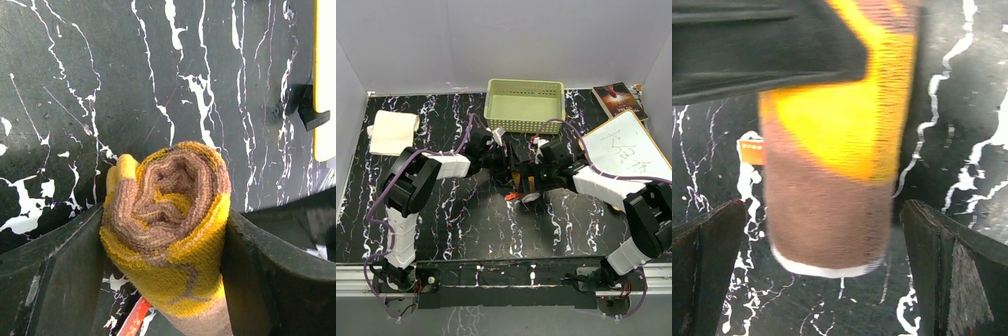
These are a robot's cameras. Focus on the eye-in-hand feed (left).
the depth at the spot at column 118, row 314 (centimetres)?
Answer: approximately 17.7 cm
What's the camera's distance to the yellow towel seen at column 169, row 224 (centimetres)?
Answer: approximately 12.3 cm
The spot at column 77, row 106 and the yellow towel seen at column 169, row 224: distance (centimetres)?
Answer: approximately 6.2 cm
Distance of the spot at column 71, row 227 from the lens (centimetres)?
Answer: approximately 10.7 cm
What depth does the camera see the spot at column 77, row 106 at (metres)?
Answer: approximately 0.126 m
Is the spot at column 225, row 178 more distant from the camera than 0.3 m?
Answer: no
